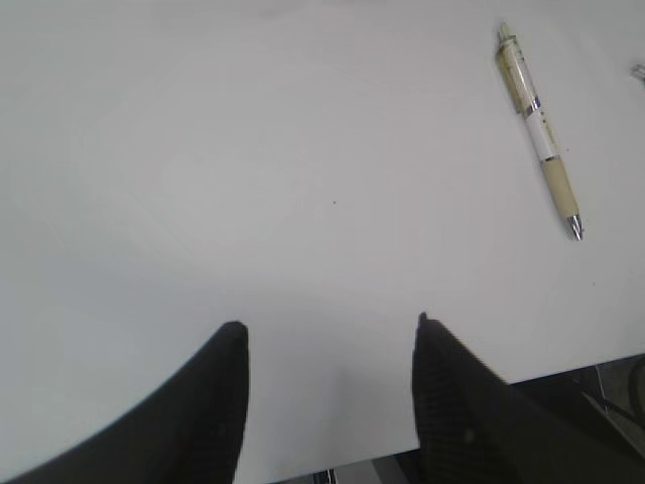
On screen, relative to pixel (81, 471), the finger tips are higher.
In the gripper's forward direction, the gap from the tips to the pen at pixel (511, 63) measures 23.7 centimeters.
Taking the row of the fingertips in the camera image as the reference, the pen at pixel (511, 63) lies above it.
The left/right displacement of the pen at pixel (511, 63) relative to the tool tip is 11.7 centimeters to the right.
